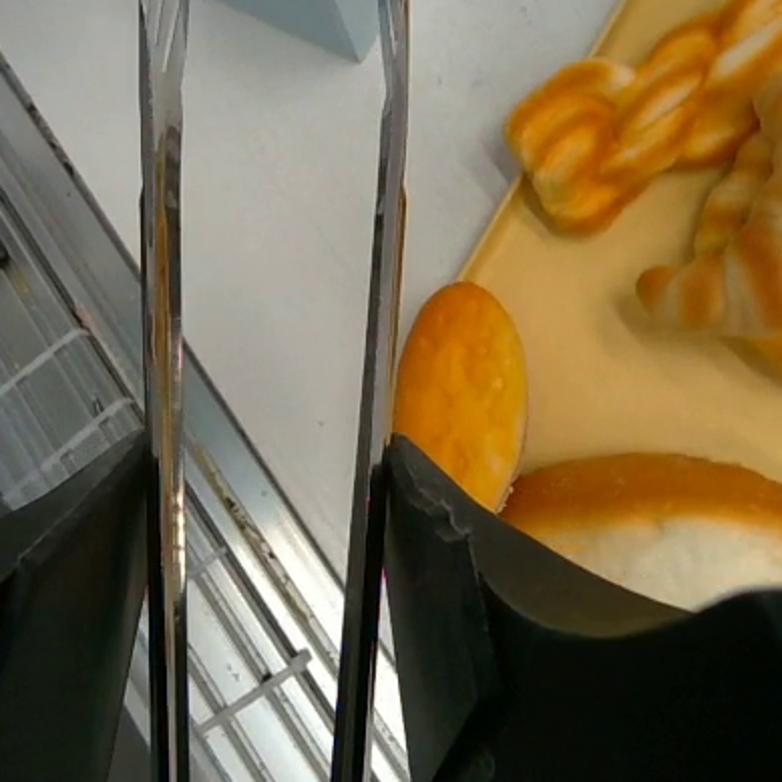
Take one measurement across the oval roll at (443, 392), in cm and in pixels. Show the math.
Physical size ≈ 5.6 cm
Edges: (396, 388), (524, 400)
Apparent size = √((524 - 396)² + (400 - 388)²) = 129 px
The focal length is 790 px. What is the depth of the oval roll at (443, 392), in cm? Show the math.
Depth = focal length × physical size / apparent size = 790 × 5.6 / 129 = 34.3 cm
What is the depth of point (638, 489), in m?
0.315
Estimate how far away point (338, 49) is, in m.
0.422
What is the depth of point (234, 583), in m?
0.418
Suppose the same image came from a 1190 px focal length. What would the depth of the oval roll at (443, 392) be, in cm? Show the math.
Depth = focal length × physical size / apparent size = 1190 × 5.6 / 129 = 51.7 cm
